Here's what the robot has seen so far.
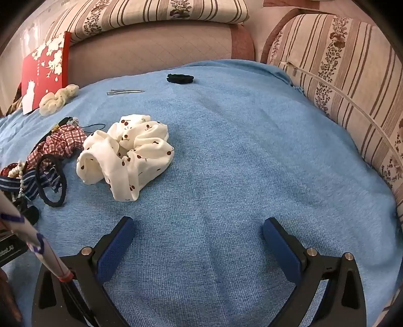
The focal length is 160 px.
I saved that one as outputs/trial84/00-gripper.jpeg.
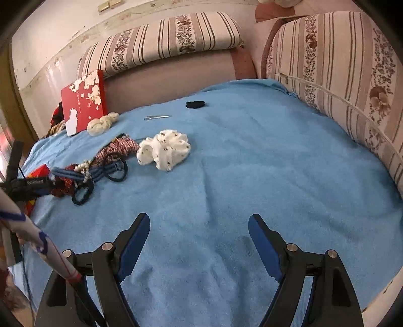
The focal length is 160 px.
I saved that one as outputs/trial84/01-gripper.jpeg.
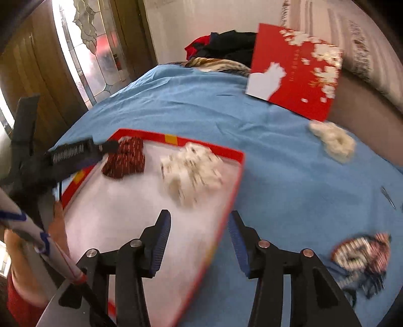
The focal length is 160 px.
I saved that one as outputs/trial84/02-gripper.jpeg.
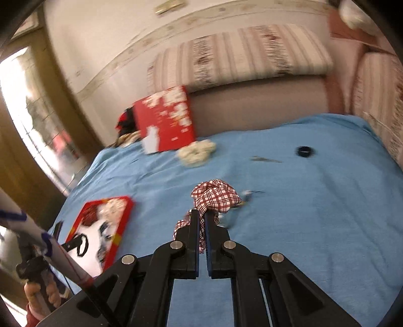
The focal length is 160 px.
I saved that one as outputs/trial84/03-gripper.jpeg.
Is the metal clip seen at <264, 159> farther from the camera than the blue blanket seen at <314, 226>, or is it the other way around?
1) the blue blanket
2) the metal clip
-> 2) the metal clip
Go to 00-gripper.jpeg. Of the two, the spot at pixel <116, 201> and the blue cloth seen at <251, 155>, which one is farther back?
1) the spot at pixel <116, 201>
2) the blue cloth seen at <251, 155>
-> 2) the blue cloth seen at <251, 155>
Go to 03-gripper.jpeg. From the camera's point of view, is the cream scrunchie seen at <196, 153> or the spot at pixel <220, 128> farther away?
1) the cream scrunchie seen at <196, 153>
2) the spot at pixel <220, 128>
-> 2) the spot at pixel <220, 128>
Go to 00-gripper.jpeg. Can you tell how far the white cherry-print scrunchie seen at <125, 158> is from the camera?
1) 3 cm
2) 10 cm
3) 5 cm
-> 2) 10 cm
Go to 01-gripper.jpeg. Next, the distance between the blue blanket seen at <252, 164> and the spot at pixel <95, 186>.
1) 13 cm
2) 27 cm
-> 2) 27 cm
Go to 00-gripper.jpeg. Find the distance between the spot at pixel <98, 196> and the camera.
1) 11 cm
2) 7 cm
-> 1) 11 cm
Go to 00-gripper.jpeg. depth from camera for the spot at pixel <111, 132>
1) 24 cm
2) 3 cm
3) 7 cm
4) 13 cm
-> 4) 13 cm
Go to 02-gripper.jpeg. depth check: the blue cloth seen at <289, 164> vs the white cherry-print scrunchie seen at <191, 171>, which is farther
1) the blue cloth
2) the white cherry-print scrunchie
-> 1) the blue cloth
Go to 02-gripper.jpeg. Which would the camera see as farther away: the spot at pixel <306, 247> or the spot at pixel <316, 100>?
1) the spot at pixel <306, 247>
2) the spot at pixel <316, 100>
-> 2) the spot at pixel <316, 100>
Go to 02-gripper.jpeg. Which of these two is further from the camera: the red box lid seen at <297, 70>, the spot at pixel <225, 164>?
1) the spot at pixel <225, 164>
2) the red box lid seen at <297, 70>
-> 2) the red box lid seen at <297, 70>
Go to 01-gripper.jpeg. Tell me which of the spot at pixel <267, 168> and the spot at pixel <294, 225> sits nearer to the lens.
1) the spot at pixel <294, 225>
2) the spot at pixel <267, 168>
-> 1) the spot at pixel <294, 225>
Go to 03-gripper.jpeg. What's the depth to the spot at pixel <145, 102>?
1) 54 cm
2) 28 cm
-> 1) 54 cm
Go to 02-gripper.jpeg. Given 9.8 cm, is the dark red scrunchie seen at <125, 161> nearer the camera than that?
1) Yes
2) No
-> 2) No
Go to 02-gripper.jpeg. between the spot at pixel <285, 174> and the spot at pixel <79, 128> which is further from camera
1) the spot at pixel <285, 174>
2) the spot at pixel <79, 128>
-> 2) the spot at pixel <79, 128>
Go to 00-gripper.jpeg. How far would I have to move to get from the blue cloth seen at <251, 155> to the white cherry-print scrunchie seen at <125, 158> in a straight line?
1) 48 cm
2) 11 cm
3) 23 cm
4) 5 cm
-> 2) 11 cm
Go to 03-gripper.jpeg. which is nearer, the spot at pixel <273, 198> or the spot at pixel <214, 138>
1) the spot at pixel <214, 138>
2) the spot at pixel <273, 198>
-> 2) the spot at pixel <273, 198>
